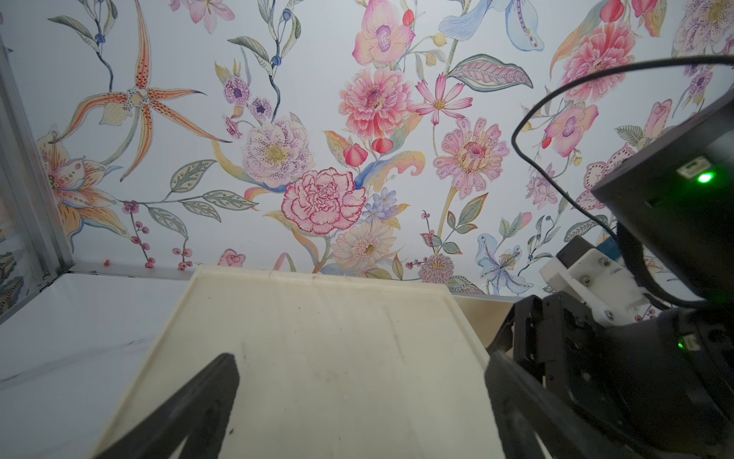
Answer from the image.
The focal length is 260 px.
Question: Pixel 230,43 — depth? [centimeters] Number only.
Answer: 36.8

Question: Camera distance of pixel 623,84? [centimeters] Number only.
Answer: 48.2

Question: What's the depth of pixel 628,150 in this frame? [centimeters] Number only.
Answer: 54.5

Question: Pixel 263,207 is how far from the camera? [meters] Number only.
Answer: 0.479

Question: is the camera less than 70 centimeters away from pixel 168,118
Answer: yes

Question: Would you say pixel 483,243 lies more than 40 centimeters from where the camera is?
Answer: yes

